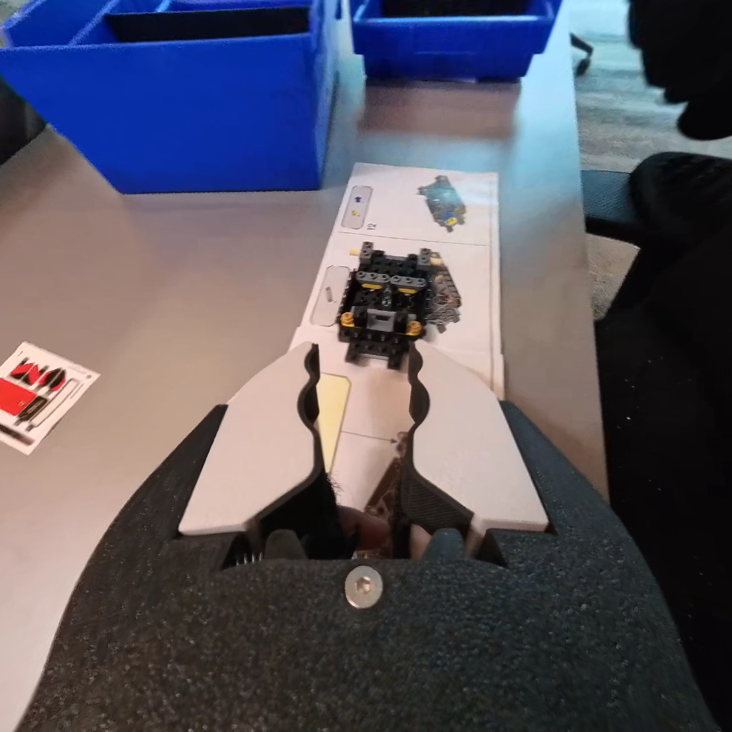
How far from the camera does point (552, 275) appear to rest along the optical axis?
0.225m

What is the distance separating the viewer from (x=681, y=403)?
0.587ft

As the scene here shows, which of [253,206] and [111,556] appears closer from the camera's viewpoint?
[111,556]

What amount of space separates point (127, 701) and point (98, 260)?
0.303 meters

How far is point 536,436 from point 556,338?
0.479 ft

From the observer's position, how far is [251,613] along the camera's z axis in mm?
47

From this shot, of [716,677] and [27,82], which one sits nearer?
[716,677]

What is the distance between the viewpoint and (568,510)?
0.210 feet

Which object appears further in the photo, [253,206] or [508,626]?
[253,206]

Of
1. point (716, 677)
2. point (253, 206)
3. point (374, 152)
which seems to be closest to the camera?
point (716, 677)

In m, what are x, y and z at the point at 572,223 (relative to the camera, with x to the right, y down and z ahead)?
(0.162, -0.112, 0.250)

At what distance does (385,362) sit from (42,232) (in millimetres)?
313

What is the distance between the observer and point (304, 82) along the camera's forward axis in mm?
207

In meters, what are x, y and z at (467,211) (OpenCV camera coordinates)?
(0.084, -0.126, 0.259)

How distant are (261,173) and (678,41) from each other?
30.2 cm

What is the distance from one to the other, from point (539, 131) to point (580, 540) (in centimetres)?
38.8

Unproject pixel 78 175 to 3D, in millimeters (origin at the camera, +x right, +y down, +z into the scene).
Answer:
(-277, -184, 306)

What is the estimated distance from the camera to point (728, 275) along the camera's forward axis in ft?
0.666

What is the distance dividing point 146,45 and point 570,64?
17.63 inches

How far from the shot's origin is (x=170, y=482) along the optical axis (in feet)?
0.233

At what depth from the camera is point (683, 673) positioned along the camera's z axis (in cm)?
4.4

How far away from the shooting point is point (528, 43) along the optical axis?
0.324 m

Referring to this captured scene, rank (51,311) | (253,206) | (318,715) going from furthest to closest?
1. (253,206)
2. (51,311)
3. (318,715)
